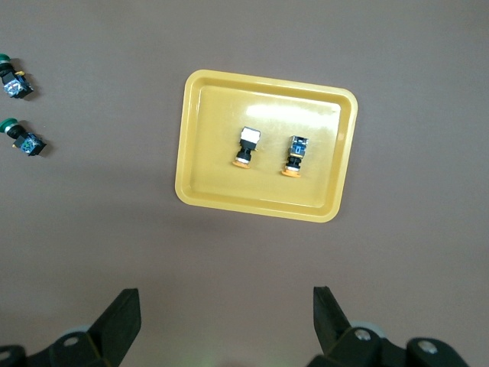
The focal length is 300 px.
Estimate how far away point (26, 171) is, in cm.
62.6
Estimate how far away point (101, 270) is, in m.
0.653
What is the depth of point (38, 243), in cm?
64.9
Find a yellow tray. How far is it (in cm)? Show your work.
Location: (223, 102)
Endpoints: (181, 134), (348, 157)
Size in pixels = √((348 - 181)² + (157 - 134)²) = 169 px
True size ≈ 33.1 cm
Depth = focal length · true size / size in pixels = 300 · 33.1 / 169 = 58.8 cm
